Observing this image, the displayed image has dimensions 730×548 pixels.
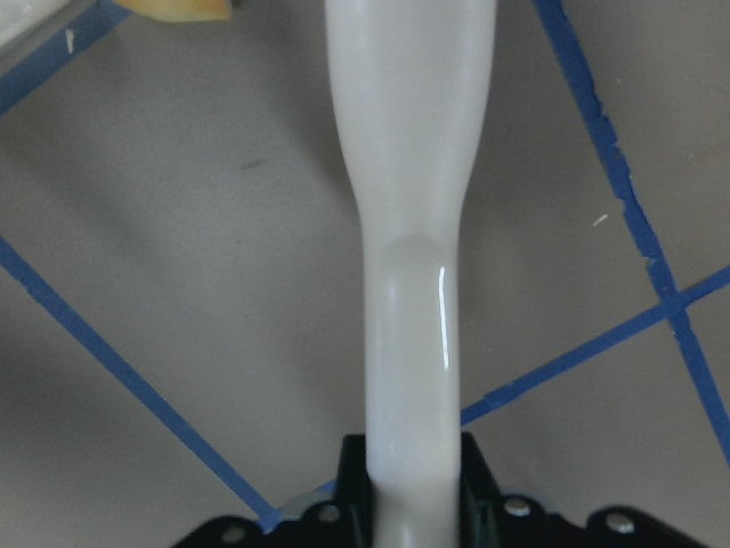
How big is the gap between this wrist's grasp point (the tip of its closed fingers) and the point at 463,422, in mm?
124

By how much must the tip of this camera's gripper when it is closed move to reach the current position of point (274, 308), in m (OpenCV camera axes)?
(-0.054, -0.043, 0.081)

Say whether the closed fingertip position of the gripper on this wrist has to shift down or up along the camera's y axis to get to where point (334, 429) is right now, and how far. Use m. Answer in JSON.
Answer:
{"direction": "down", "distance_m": 0.022}

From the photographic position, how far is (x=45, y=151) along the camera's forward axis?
0.672 ft

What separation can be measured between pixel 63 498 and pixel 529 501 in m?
0.26

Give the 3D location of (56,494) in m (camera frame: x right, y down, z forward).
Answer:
(-0.163, 0.115, 0.277)

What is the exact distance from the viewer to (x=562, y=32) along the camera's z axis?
0.20 m

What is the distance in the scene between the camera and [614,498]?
1.016 feet

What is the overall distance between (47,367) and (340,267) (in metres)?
0.14

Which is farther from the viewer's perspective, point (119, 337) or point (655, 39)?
point (119, 337)

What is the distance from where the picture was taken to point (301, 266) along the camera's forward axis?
233mm

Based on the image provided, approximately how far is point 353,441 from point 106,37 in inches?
6.52

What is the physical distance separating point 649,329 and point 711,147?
0.09 m

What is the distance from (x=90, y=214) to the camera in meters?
0.22

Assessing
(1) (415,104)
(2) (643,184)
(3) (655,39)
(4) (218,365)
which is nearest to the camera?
(1) (415,104)

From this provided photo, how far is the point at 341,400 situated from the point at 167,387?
0.277 ft

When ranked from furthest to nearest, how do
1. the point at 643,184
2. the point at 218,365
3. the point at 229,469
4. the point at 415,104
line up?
the point at 229,469, the point at 218,365, the point at 643,184, the point at 415,104

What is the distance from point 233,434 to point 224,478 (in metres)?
0.03

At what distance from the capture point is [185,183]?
21.4cm

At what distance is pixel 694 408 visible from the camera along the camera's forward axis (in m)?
0.28

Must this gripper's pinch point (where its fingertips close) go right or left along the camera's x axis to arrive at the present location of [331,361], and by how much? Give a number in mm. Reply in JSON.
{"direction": "left", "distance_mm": 29}

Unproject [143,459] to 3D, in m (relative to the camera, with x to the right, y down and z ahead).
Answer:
(-0.115, 0.094, 0.271)

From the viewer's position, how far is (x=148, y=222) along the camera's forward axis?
22.0 centimetres

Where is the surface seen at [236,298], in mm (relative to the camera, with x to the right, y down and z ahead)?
(-58, 10, 238)

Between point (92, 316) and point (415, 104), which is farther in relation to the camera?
point (92, 316)

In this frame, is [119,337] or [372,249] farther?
[119,337]

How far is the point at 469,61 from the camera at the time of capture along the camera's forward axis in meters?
0.13
